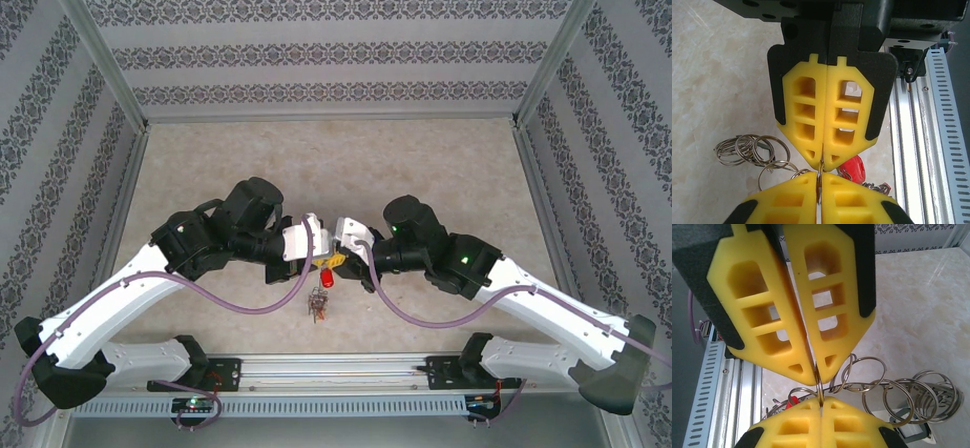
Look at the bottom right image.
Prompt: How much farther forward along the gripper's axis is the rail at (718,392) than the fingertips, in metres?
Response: 0.210 m

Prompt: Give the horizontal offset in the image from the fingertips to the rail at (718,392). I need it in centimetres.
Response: left: 20.3 cm

